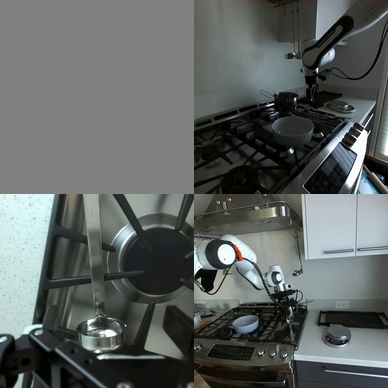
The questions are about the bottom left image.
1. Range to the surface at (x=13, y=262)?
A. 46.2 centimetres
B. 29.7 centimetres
B
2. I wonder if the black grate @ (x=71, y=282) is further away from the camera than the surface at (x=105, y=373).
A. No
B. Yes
B
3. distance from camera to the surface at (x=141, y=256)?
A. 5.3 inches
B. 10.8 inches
B
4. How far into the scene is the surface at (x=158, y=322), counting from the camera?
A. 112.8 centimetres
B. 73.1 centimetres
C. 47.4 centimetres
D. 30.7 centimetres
D
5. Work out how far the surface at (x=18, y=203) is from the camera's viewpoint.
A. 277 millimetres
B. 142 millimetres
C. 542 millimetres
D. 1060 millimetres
A
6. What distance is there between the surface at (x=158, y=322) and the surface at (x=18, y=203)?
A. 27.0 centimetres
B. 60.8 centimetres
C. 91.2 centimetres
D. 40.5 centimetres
A
